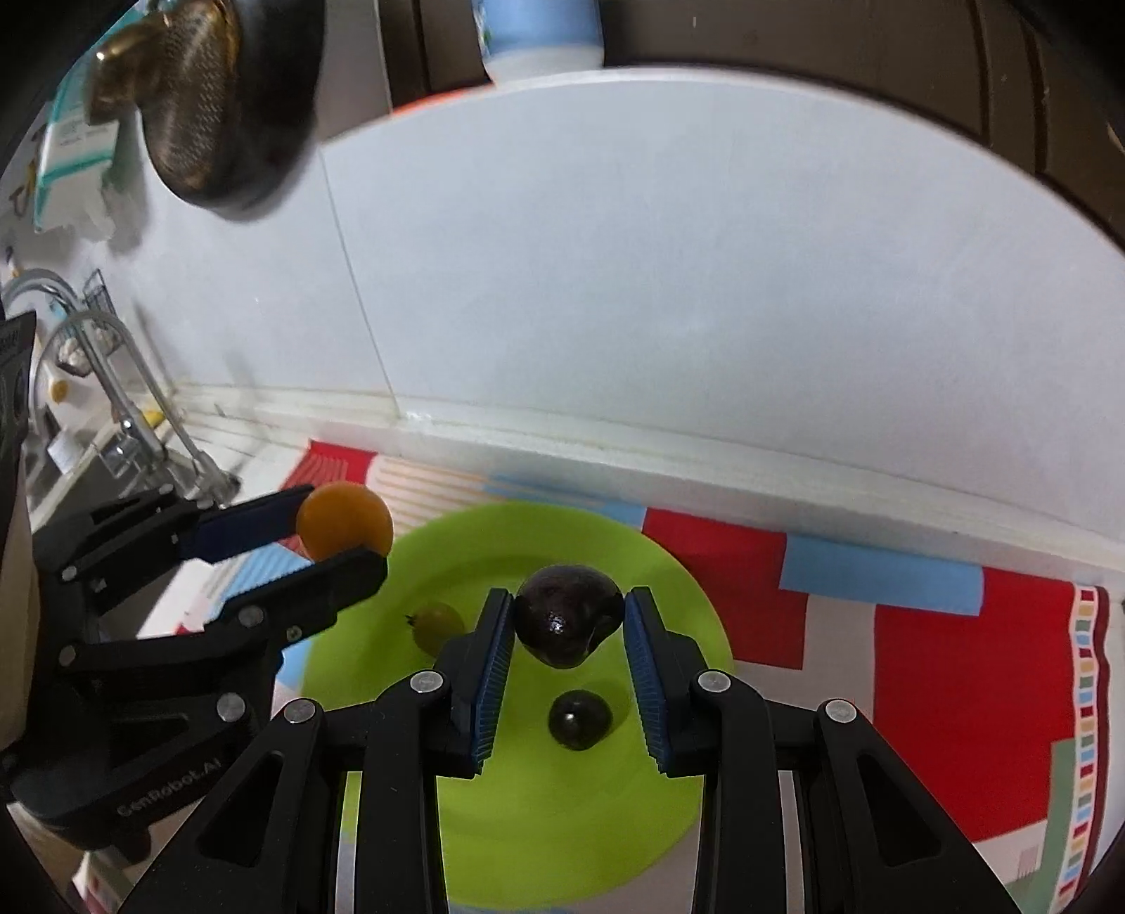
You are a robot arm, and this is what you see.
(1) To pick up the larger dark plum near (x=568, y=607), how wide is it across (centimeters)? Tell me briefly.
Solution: Edge to edge, the larger dark plum near (x=568, y=607) spans 2.9 centimeters.
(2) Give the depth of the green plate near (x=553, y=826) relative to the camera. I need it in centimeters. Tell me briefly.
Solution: Looking through the camera, the green plate near (x=553, y=826) is about 14.3 centimeters away.
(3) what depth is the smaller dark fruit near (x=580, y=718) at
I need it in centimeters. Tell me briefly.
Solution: From the viewpoint of this photo, the smaller dark fruit near (x=580, y=718) is 16.3 centimeters away.
